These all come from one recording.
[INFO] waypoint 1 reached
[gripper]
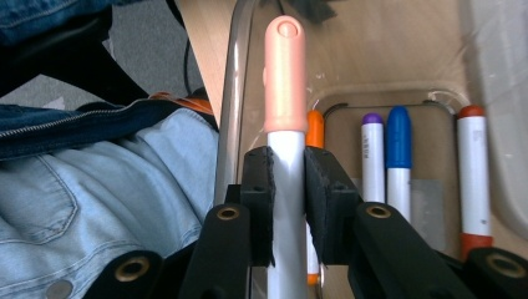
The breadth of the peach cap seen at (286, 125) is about 1.5 cm.
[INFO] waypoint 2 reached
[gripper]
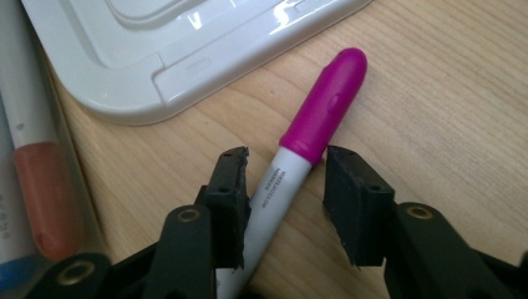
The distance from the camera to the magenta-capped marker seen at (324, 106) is 8.5 cm.
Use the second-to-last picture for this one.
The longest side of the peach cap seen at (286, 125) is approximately 4.1 cm.
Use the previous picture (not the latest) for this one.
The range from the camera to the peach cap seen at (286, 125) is 9.5 cm.
